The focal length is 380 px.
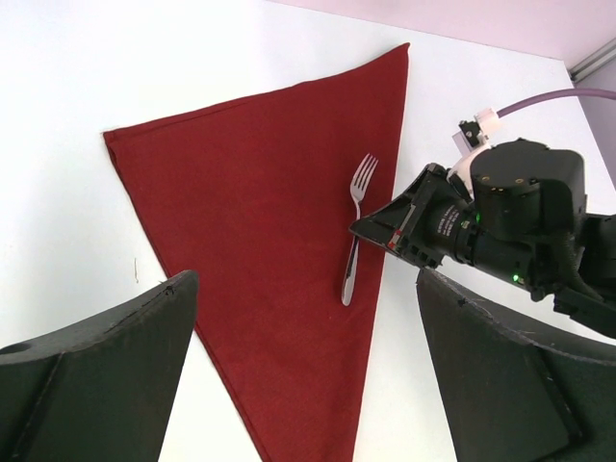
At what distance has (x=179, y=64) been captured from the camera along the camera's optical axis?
1.511 ft

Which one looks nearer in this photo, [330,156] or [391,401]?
[391,401]

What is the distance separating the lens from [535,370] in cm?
7.2

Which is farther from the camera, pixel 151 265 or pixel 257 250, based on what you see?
pixel 257 250

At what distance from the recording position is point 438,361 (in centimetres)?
12.7

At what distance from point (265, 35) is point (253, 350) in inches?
16.63

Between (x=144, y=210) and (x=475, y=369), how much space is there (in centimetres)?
37.0

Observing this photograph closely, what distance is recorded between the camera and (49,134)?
38.1 cm

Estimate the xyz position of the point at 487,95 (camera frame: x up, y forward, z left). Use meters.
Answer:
(0.247, 0.668, -0.315)

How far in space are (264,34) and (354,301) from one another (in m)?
0.39

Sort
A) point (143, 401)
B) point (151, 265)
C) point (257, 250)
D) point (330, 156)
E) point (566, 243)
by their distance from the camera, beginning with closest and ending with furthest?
1. point (143, 401)
2. point (566, 243)
3. point (151, 265)
4. point (257, 250)
5. point (330, 156)

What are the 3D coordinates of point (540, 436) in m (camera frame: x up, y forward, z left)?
(-0.039, 0.072, -0.045)

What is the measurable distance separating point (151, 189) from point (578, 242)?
393 millimetres

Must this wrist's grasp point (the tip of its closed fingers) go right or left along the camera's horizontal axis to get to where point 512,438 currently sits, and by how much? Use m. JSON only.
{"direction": "right", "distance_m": 0.046}

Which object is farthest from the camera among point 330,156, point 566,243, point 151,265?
point 330,156

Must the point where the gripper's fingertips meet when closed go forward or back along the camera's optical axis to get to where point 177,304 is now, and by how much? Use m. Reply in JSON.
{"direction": "back", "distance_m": 0.023}

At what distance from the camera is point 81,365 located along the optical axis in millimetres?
74

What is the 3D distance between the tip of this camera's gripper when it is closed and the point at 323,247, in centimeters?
30.5

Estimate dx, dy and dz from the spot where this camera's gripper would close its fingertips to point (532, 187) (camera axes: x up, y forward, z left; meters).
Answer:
(0.049, 0.100, -0.150)

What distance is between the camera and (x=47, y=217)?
1.175 ft

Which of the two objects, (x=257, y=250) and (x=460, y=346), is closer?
(x=460, y=346)

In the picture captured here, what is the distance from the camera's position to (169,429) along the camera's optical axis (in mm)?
342

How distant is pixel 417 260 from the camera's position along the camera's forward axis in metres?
0.39

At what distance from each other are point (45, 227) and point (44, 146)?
0.09 meters

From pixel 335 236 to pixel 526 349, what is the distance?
0.39 metres

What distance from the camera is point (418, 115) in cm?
58.6

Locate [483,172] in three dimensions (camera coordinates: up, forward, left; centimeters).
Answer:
(4.5, 27.4, -12.6)
